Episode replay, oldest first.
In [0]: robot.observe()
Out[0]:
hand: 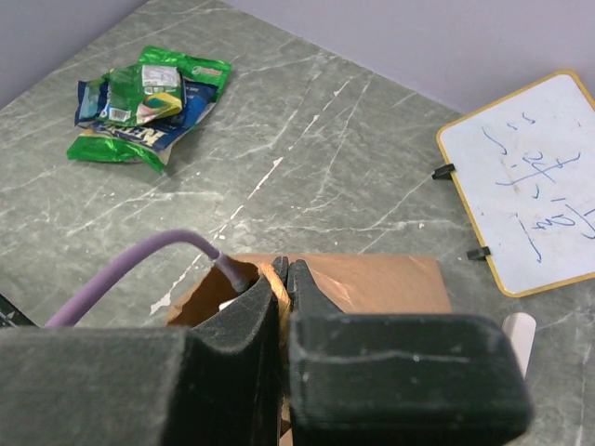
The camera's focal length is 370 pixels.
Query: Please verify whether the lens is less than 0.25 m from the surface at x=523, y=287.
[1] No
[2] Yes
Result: [1]
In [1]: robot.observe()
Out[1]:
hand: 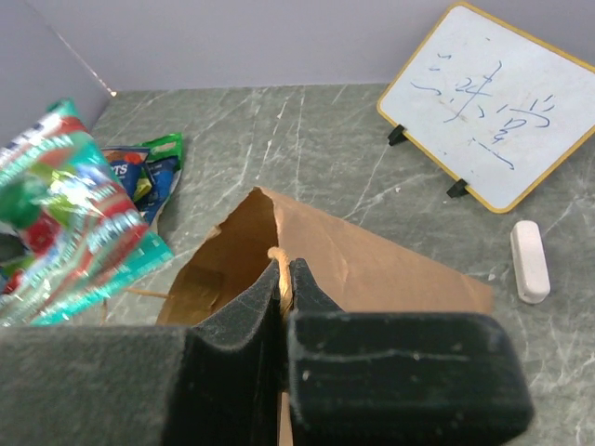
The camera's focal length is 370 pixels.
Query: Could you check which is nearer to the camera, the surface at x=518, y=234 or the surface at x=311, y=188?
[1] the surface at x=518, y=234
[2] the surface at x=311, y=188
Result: [1]
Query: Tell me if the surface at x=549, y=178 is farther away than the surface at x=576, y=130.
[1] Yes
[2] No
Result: [1]
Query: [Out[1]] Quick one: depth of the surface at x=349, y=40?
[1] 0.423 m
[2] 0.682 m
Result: [2]
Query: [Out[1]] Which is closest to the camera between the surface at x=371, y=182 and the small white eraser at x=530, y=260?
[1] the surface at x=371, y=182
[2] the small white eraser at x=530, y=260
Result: [2]
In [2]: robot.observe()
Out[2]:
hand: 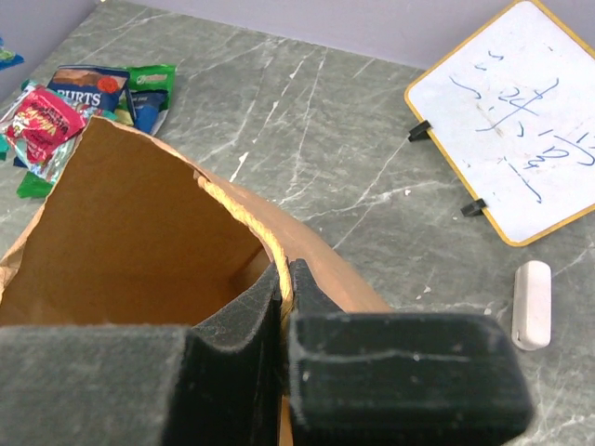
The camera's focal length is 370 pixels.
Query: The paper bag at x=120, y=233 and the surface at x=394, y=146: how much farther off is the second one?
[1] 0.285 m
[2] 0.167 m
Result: [1]
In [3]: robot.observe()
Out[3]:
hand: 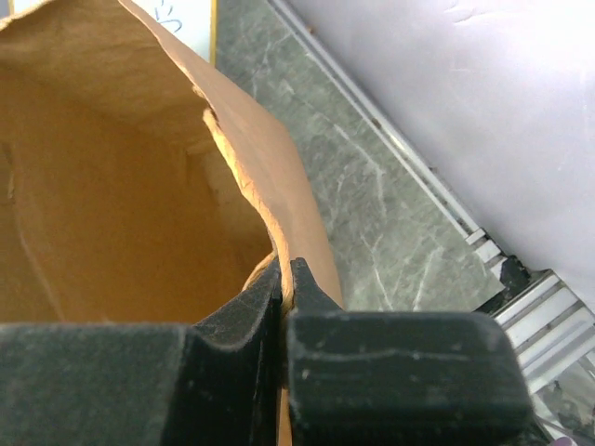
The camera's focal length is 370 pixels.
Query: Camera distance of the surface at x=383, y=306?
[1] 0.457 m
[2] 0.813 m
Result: [1]
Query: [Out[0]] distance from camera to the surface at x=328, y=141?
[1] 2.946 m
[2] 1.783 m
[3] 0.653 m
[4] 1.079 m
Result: [3]
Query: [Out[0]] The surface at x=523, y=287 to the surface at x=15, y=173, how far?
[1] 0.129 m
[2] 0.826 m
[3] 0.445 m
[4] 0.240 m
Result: [2]
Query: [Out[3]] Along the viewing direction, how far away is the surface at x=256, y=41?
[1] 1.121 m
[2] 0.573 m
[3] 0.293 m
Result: [2]
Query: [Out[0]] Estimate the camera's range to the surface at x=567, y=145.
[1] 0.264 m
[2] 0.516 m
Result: [2]
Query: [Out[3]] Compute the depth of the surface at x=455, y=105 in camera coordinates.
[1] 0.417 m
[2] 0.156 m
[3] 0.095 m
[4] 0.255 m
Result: [1]
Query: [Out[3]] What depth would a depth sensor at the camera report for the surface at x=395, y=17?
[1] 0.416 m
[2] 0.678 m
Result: [1]
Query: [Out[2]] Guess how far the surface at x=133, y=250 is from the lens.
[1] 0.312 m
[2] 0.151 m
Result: [1]
